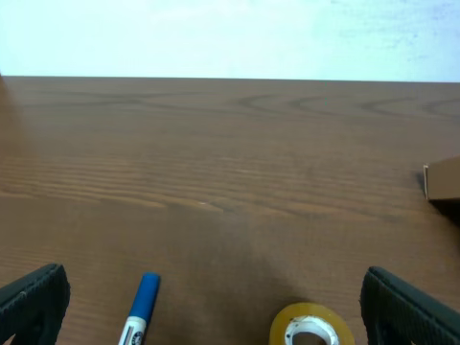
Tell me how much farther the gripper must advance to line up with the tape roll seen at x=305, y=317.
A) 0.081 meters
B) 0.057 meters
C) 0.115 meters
A) 0.081 meters

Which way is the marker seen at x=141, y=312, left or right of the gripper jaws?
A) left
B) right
A) left

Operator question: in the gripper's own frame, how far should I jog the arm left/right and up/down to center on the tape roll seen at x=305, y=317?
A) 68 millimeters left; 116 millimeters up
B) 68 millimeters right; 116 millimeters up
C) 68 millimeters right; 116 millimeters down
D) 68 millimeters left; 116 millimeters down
C) 68 millimeters right; 116 millimeters down

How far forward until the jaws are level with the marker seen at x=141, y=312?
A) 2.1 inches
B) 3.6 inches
B) 3.6 inches

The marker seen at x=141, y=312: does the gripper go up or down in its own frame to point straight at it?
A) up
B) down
B) down

